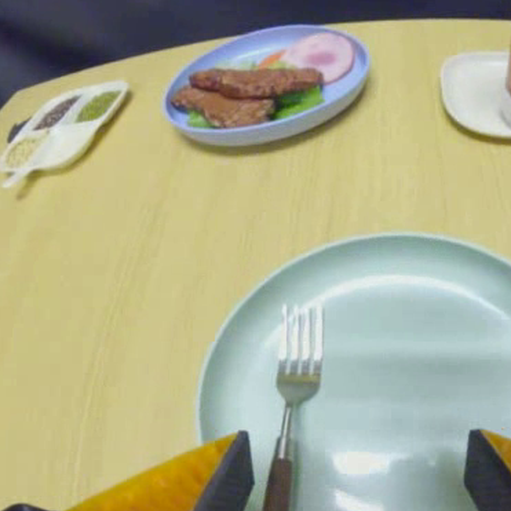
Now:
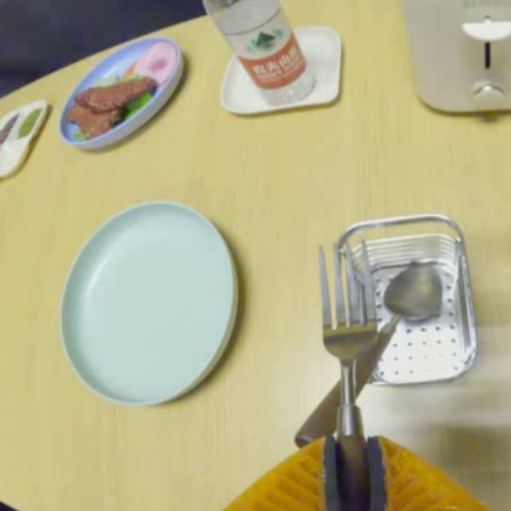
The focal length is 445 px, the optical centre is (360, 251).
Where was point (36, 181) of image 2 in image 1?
[107, 180]
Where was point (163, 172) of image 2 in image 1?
[370, 195]
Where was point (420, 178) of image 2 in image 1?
out of view
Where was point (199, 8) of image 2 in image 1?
[334, 18]
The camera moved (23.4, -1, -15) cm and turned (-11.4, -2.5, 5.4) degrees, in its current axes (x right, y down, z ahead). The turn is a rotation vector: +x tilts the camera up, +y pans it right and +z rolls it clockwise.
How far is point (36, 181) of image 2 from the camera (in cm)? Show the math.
In image 1: (107, 180)
Lens distortion: too large to triangulate
Estimated depth ≈ 50.7 cm
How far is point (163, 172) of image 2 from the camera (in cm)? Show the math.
In image 1: (370, 195)
Lens distortion: too large to triangulate
Estimated depth ≈ 45.6 cm
